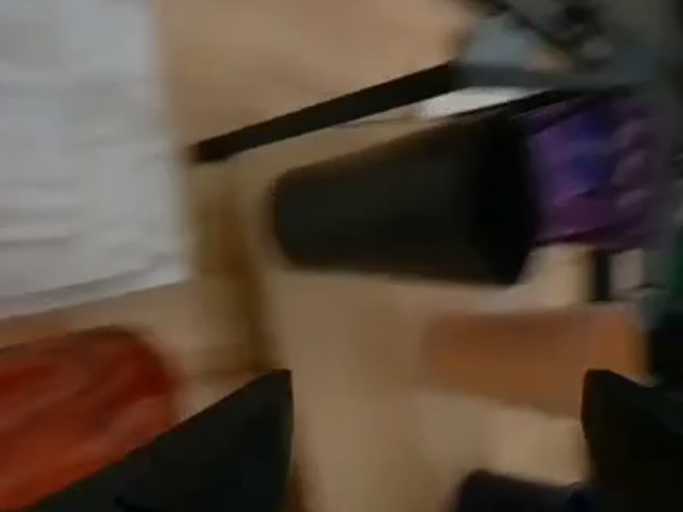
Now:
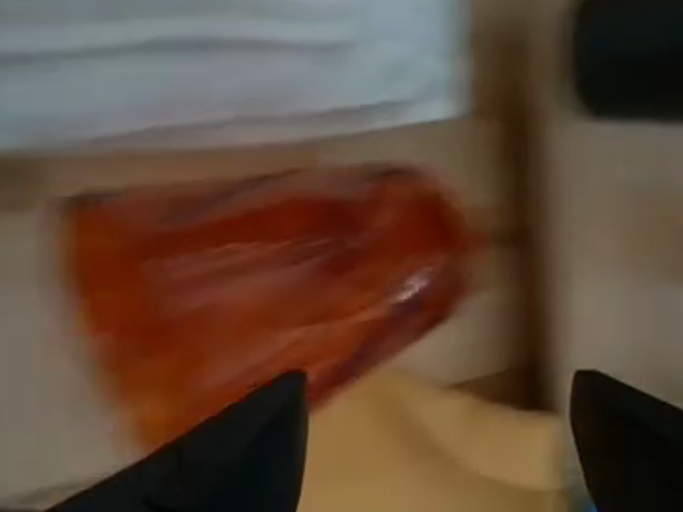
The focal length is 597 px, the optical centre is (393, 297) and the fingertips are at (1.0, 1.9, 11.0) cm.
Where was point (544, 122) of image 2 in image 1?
[263, 276]
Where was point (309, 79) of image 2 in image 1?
[37, 265]
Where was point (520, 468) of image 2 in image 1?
out of view
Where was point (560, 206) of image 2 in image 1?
[286, 340]
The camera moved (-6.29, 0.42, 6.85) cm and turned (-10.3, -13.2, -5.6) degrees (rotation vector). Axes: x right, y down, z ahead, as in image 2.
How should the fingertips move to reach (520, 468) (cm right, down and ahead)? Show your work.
Same point in image 1: out of view, so can't triangulate
Depth by eye ≈ 32.3 cm
Right of the camera = (x − centre x) × depth / focal length = (520 − 393) × 32.3 / 597 = 6.9 cm
Down from the camera = (y − centre y) × depth / focal length = (468 − 297) × 32.3 / 597 = 9.3 cm
From the fingertips = (right, down, depth) − fingertips = (6.9, 9.3, 32.3) − (1.0, 1.9, 11.0) = (5.9, 7.4, 21.3) cm
Between the fingers? no
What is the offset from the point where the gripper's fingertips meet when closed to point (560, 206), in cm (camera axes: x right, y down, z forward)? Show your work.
Same point in image 1: (286, 340)
Lens distortion: small
Without the rotation = (286, 340) rotated by (10.3, 13.2, 5.6) degrees = (426, 228)
Shift in x = 426 − 560 = -134 px
Pixels from centre = 426 − 393 = 33 px
Depth = (focal length × move right − pixels from centre × move ahead) / shift = (597 × (-6.29) − 33 × 6.85) / (-134) = (-3755.13 − 226.05) / (-134) = -3981.18 / (-134) = 29.7 cm
Right of the camera = (x − centre x) × depth / focal length = (560 − 393) × 29.7 / 597 = 8.3 cm
Down from the camera = (y − centre y) × depth / focal length = (206 − 297) × 29.7 / 597 = -4.5 cm
From the fingertips = (right, down, depth) − fingertips = (8.3, -4.5, 29.7) − (1.0, 1.9, 11.0) = (7.3, -6.4, 18.7) cm
Between the fingers? no
